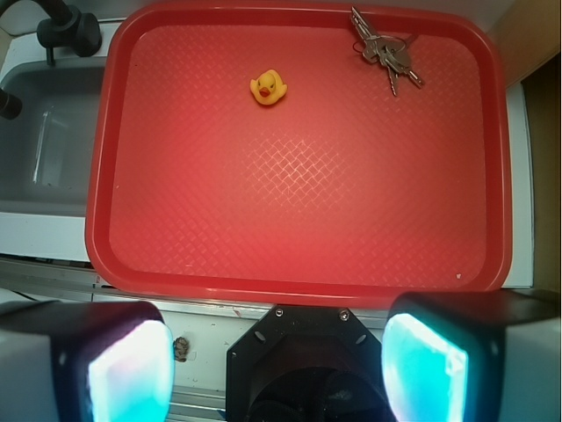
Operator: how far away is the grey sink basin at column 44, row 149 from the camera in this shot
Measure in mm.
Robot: Approximately 304 millimetres.
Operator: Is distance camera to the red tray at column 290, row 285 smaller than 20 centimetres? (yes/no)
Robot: no
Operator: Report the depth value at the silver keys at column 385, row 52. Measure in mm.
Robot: It's roughly 284 millimetres from the lens.
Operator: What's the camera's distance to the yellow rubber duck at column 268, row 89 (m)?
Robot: It's 0.27 metres away.
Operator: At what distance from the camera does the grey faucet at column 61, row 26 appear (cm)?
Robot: About 27 centimetres.
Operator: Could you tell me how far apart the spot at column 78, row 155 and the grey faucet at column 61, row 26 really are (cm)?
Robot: Roughly 13 centimetres in a straight line.
